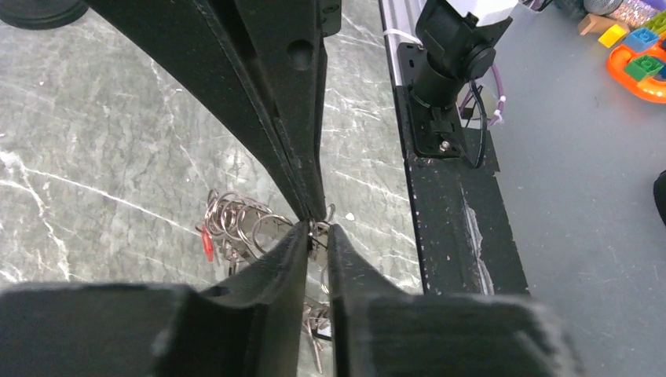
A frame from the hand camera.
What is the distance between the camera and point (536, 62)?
~552 mm
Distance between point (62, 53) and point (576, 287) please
~675 mm
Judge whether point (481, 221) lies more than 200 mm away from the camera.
Yes
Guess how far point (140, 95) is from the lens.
~409 mm
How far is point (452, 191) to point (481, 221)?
~47 mm
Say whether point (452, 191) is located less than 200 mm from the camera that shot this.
No
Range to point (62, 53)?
~419 mm
